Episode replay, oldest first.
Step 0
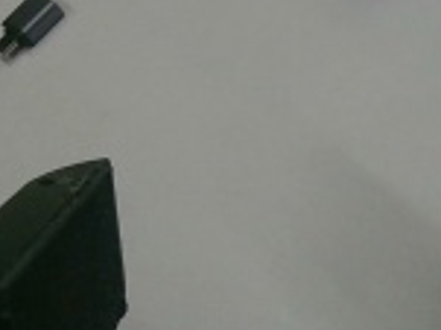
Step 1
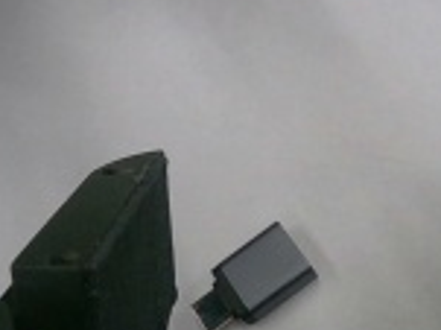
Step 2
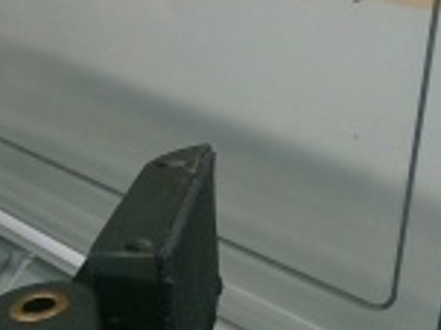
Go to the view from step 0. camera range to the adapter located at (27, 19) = 23.8 cm
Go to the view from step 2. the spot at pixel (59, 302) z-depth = 7.5 cm
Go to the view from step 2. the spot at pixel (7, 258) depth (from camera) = 21.4 cm
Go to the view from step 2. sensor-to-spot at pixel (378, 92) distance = 9.3 cm
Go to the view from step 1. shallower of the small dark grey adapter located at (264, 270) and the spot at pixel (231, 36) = The small dark grey adapter located at (264, 270)
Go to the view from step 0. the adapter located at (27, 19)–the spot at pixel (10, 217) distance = 16.7 cm
